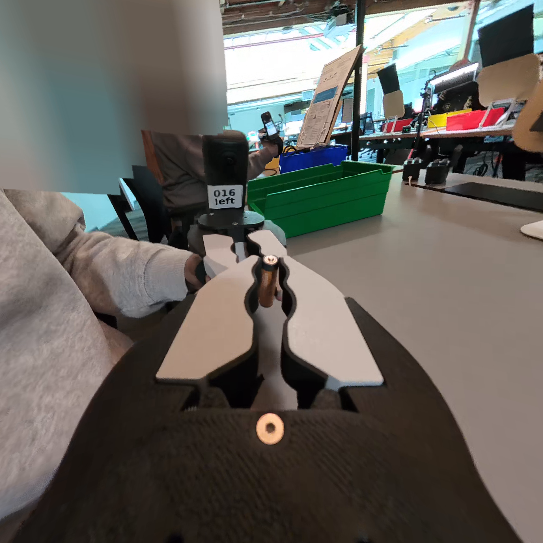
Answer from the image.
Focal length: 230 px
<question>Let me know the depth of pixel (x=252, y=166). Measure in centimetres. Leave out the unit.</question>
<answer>103.0</answer>
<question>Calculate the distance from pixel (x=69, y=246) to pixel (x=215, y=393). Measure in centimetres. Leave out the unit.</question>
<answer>40.2</answer>
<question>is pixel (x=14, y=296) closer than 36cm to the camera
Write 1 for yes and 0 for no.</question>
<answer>1</answer>
